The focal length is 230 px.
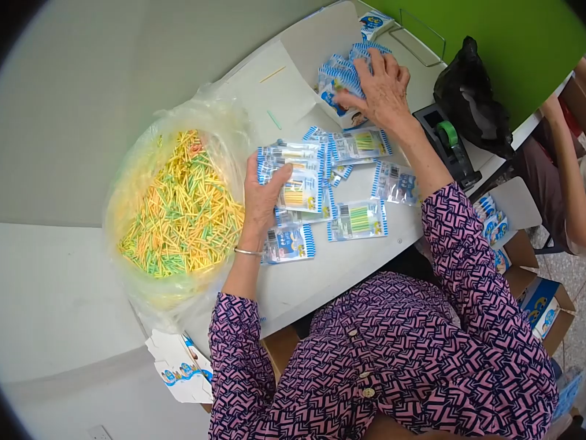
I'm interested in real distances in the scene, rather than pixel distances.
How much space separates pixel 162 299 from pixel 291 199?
0.381 metres

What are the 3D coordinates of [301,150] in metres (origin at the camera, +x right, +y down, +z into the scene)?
(0.014, -0.114, 0.359)

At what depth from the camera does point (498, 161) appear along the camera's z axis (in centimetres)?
27.9

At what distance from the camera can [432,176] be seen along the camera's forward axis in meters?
0.255

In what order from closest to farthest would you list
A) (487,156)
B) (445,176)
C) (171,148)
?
(445,176), (487,156), (171,148)

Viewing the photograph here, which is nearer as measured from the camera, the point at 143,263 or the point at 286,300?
the point at 286,300

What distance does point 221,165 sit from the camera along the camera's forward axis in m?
0.436

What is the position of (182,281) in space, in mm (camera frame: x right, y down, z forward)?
(-243, 132, 438)

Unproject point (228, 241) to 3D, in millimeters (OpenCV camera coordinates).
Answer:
(-132, 44, 444)

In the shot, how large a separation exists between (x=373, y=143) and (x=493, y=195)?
440mm

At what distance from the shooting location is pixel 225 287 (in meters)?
0.349

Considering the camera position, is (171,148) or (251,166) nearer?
(251,166)

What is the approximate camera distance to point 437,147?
0.925ft

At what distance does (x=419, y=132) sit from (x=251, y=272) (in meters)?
0.334

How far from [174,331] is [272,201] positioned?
39.8cm

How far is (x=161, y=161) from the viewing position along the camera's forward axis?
43.9 centimetres

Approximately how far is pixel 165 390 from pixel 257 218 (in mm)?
928

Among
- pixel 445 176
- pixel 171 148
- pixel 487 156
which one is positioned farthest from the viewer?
pixel 171 148

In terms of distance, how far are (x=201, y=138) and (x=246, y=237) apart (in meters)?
0.249

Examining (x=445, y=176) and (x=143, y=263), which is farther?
(x=143, y=263)

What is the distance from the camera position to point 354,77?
30.7cm

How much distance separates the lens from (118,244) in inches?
19.84

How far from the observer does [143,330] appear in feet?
1.953
